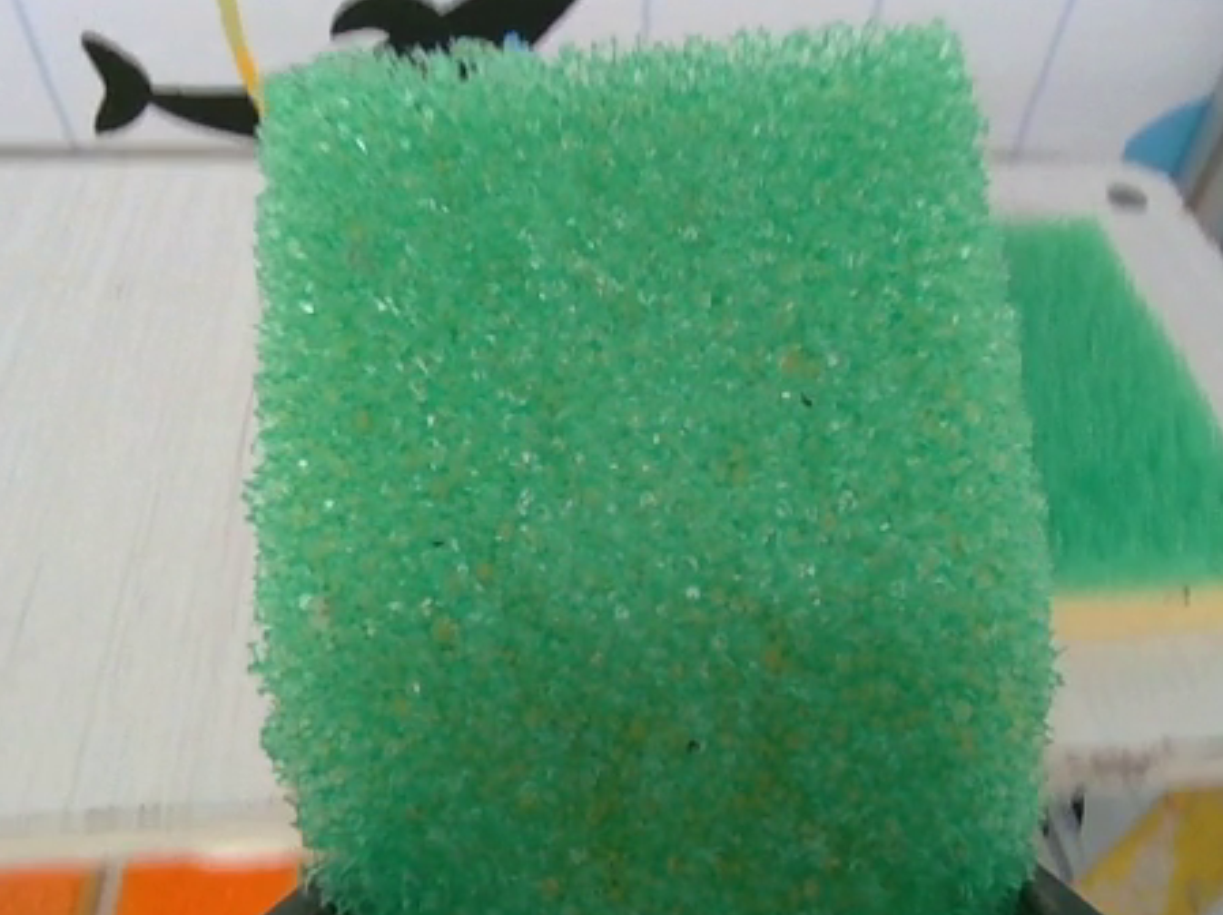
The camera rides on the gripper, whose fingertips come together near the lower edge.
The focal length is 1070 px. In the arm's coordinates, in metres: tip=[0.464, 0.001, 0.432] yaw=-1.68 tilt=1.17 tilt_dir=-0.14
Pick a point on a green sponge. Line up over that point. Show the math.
Green sponge: pixel (646, 565)
Where the gripper would land: (678, 900)
Error right in the picture ~ -0.004 m
Error up in the picture ~ 0.018 m
Picture right, in the arm's axes = (cos(yaw), sin(yaw)) = (cos(-1.68), sin(-1.68)) = (-0.109, -0.994)
Picture up, in the arm's axes = (-sin(yaw), cos(yaw)) = (0.994, -0.109)
Move = error right * picture right + error up * picture up = -0.004 * (-0.109, -0.994) + 0.018 * (0.994, -0.109) = (0.018, 0.002) m
Target = tip + move = (0.464, 0.001) + (0.018, 0.002) = (0.482, 0.003) m
Length of the move = sqrt(0.018**2 + 0.002**2) = 0.018 m
Lined up to begin with (within 0.02 m)? 0.018 < 0.02, so yes
